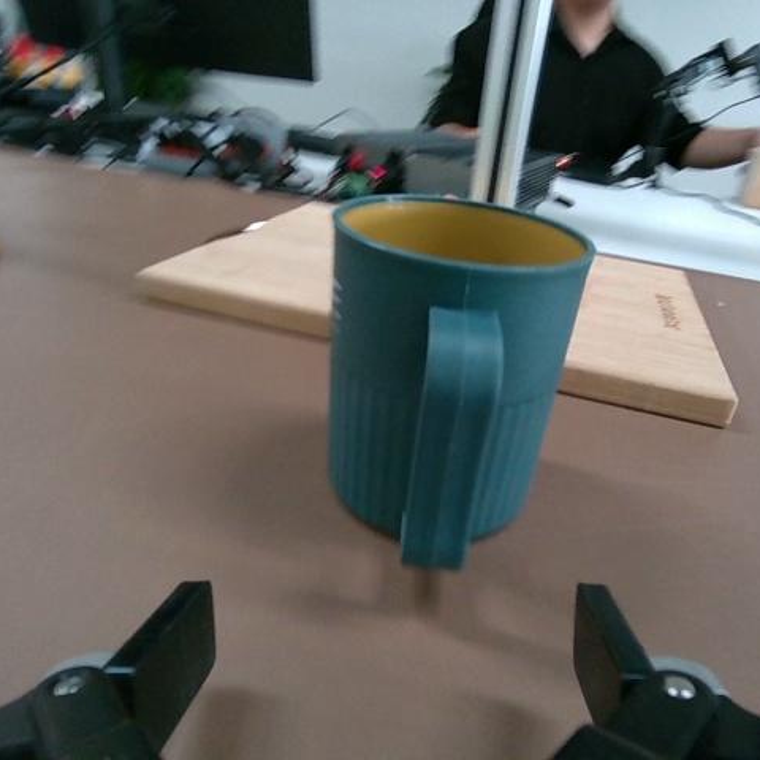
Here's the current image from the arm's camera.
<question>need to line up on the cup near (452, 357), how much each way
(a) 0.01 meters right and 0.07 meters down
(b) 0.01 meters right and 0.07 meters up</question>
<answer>(b) 0.01 meters right and 0.07 meters up</answer>
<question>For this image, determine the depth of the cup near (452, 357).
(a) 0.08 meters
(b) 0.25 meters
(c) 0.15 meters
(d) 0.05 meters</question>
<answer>(c) 0.15 meters</answer>
